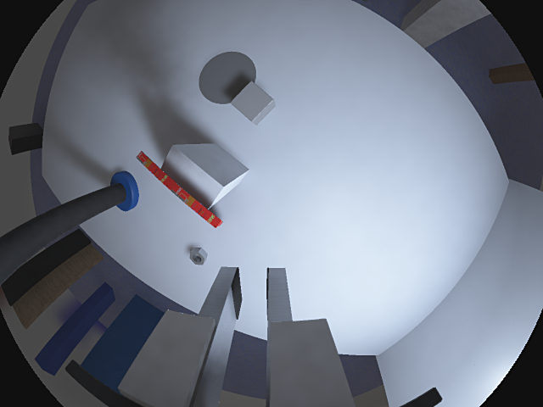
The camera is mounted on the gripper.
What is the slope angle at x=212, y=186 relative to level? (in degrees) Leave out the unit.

0

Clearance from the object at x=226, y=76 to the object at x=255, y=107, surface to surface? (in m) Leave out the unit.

0.006

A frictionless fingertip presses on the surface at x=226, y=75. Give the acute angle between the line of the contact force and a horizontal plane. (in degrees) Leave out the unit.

90

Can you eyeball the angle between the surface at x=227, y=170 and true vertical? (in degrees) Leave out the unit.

0

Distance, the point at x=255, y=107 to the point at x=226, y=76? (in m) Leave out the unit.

0.095

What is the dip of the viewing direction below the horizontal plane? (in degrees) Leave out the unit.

71

